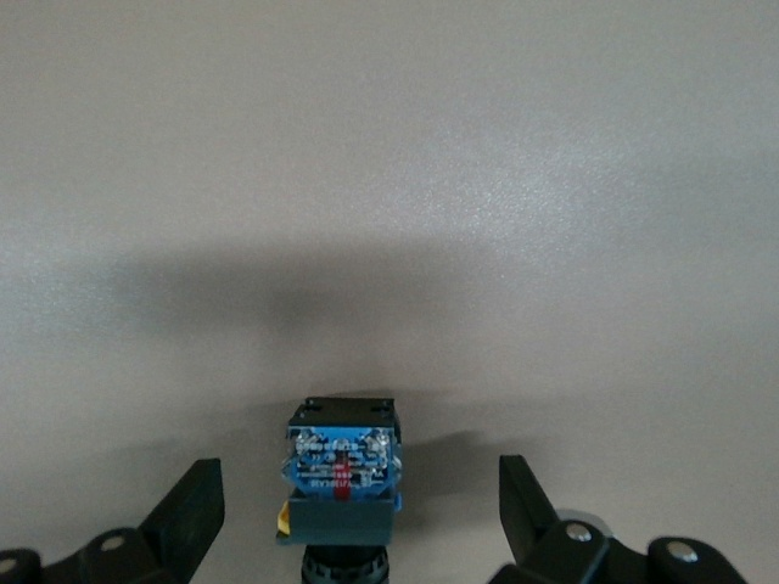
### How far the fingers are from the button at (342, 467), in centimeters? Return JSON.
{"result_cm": 1.9}

